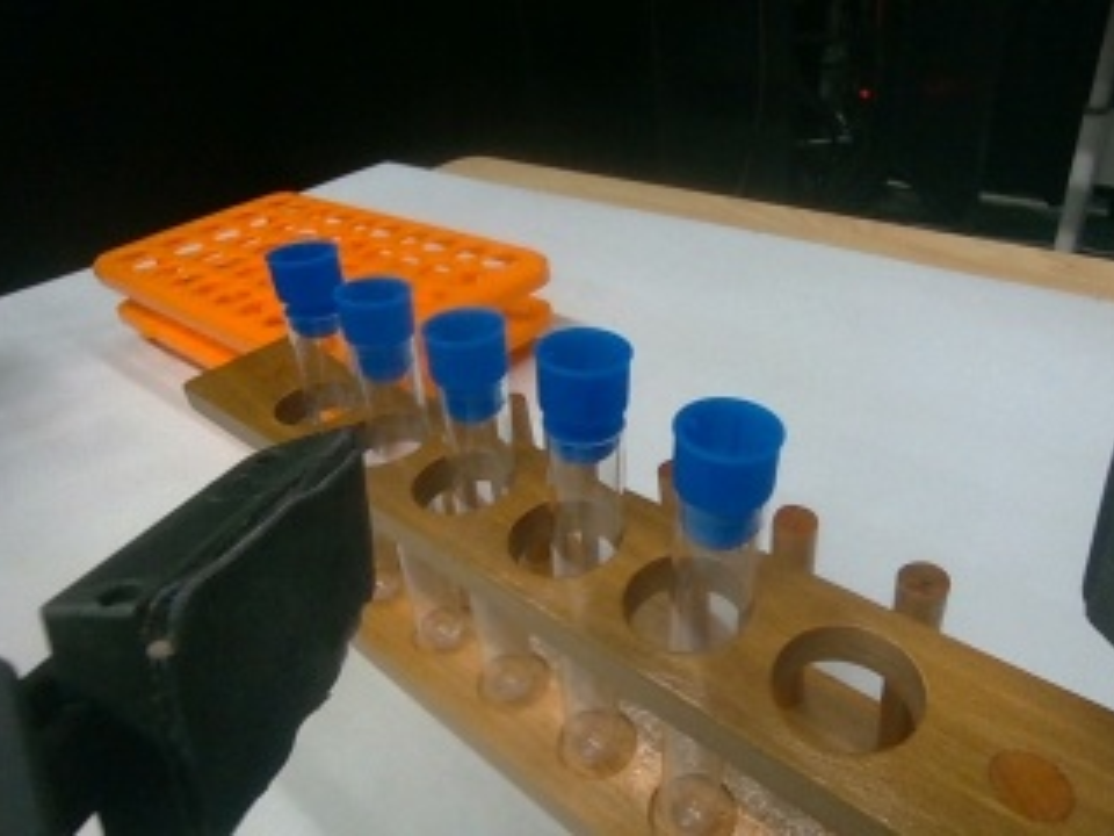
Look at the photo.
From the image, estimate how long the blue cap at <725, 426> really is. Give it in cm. Looks like 2.3 cm.
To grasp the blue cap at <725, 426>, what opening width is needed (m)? The blue cap at <725, 426>: about 0.015 m.
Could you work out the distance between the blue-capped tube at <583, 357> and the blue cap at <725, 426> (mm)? About 28 mm apart.
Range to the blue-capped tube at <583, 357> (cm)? It's roughly 13.0 cm from the lens.
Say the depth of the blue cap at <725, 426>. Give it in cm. Looks like 11.8 cm.
